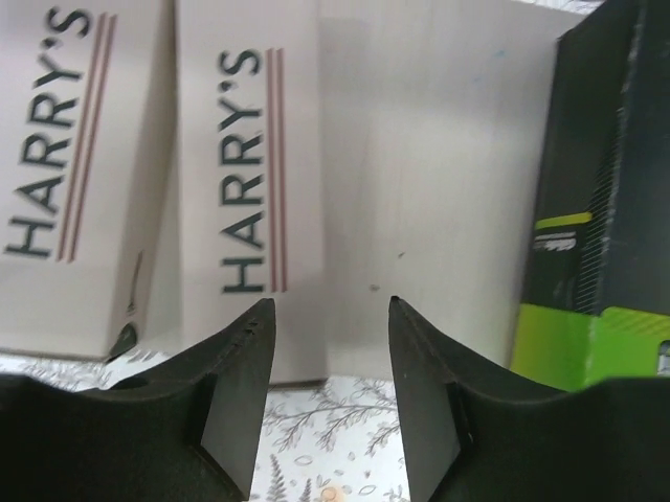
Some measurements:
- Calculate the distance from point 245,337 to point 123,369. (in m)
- ~0.187 meters
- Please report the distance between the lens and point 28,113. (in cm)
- ~15.2 centimeters
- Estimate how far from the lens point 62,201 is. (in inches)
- ~6.0 inches
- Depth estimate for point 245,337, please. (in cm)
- ~10.4 centimeters
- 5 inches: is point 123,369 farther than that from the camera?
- yes
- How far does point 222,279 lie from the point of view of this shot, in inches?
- ~6.2 inches
